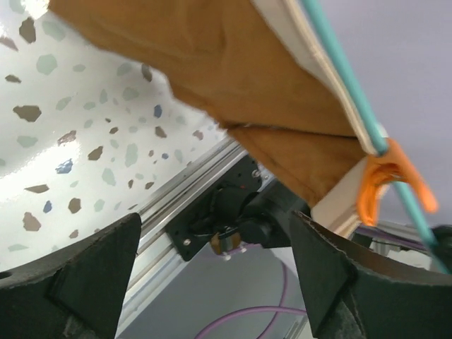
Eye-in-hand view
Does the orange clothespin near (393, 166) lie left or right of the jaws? The side of the gripper that the orange clothespin near (393, 166) is on is the right.
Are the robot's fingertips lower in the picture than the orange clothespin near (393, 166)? Yes.
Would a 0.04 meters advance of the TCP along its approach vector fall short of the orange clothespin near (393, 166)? no
